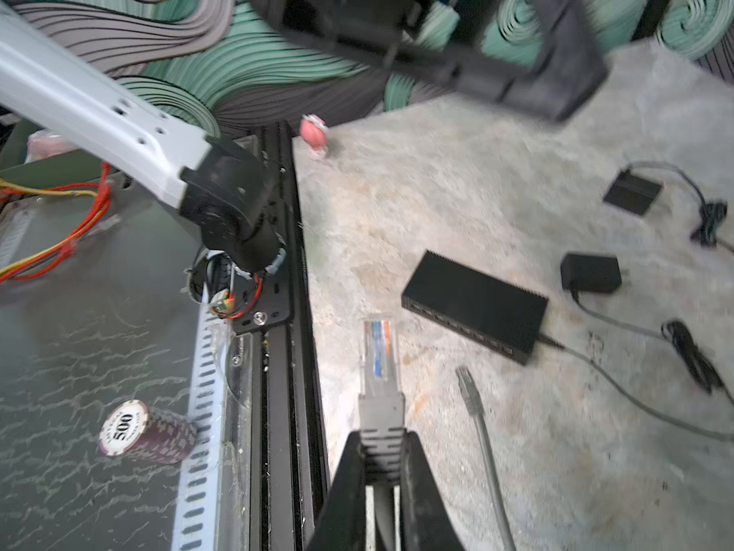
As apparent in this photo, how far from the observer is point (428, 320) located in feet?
1.145

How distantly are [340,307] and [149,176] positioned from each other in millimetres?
223

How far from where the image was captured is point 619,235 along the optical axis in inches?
14.19

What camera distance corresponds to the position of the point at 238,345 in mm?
370

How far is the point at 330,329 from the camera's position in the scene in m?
0.365

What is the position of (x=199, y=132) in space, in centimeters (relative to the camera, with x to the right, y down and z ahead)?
(-16.2, -13.1, 30.9)

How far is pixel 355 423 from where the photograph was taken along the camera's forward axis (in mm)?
308

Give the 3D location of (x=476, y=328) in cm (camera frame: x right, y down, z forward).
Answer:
(11.1, 4.9, 30.6)

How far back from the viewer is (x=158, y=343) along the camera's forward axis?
393 mm

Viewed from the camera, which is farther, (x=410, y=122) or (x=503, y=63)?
(x=410, y=122)

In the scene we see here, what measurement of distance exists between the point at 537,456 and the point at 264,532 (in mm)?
247

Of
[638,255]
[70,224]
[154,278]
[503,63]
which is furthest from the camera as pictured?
[70,224]

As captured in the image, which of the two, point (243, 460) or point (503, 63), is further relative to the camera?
point (243, 460)

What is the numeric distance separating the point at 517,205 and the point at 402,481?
1.349 feet

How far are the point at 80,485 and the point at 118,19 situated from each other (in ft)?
1.883

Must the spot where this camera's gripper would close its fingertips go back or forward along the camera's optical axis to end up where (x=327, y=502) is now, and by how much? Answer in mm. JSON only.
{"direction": "back", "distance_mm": 27}

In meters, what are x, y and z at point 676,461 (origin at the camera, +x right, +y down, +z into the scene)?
(0.257, 0.145, 0.246)

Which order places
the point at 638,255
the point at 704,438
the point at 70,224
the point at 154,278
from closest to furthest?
the point at 704,438 < the point at 638,255 < the point at 154,278 < the point at 70,224

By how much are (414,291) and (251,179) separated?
201 mm

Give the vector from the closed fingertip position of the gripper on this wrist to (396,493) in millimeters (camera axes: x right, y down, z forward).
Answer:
(6, 16, 4)

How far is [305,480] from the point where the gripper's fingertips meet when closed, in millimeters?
241

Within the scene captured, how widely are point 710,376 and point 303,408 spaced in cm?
38.1

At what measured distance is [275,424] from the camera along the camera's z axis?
0.320 meters

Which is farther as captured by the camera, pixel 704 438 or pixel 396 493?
pixel 704 438

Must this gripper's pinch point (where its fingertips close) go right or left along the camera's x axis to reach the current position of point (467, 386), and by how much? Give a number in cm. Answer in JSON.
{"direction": "right", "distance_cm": 9.3}

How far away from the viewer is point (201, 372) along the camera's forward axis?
0.362 metres

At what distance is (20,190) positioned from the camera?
0.592 m
